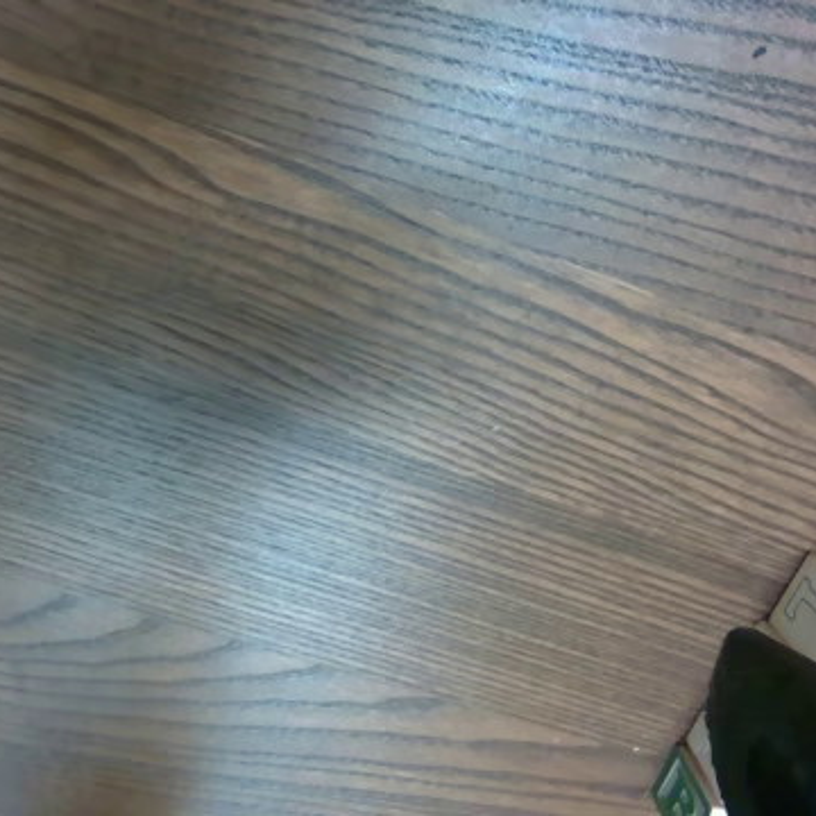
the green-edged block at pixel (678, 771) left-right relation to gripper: right
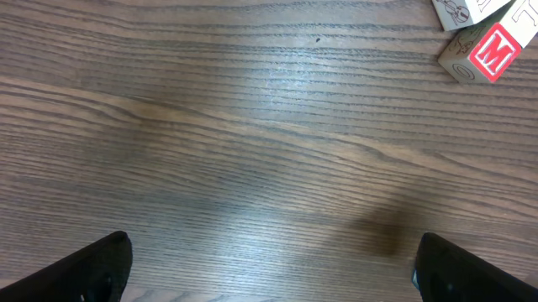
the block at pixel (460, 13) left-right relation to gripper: right
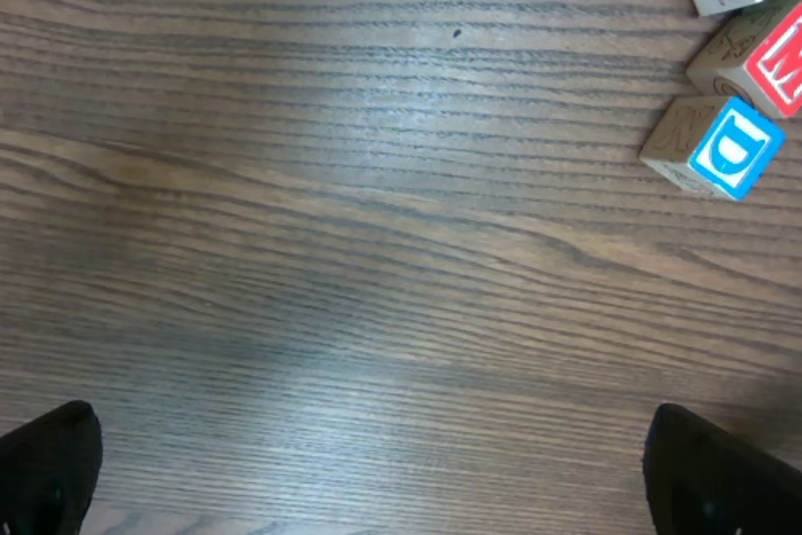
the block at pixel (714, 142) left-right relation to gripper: right
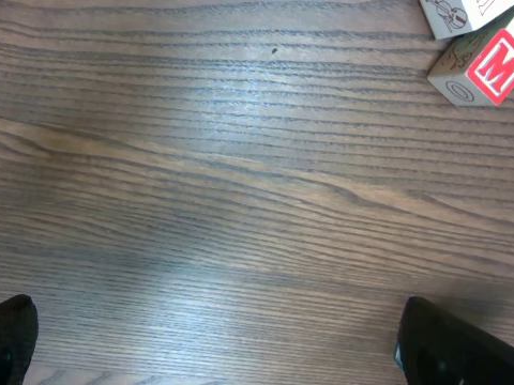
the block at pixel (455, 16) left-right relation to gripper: right
